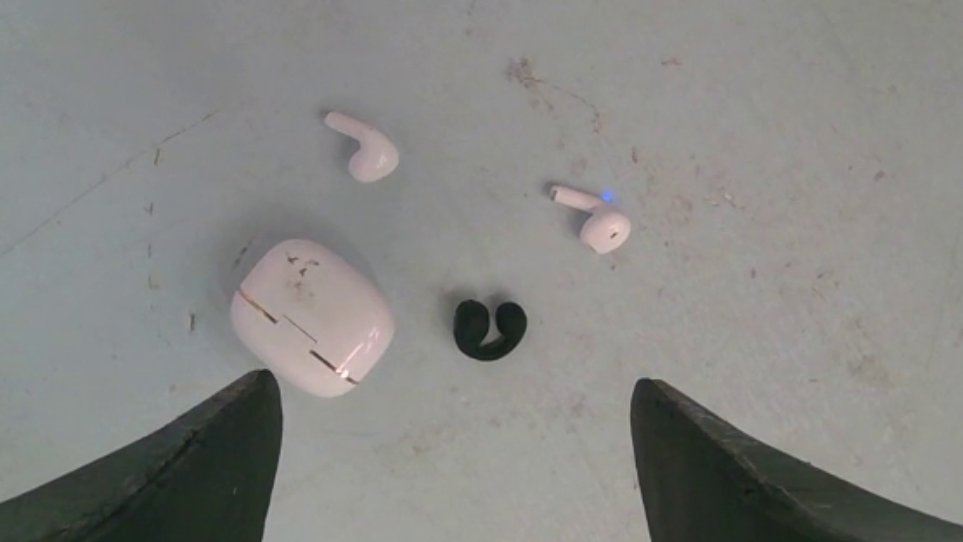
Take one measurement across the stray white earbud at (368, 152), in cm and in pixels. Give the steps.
True size ≈ 2.4 cm
Edge pixels: (352, 118), (381, 177)
Size in the image = √((381 − 352)² + (177 − 118)²) = 66 px
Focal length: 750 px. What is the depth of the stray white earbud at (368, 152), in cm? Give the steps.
Depth = focal length × true size ÷ size in the image = 750 × 2.4 ÷ 66 = 27.3 cm
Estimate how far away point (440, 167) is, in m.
0.28
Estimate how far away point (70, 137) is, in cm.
27.3
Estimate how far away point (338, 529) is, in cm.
27.7
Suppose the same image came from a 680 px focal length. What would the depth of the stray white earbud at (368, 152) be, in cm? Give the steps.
Depth = focal length × true size ÷ size in the image = 680 × 2.4 ÷ 66 = 24.7 cm
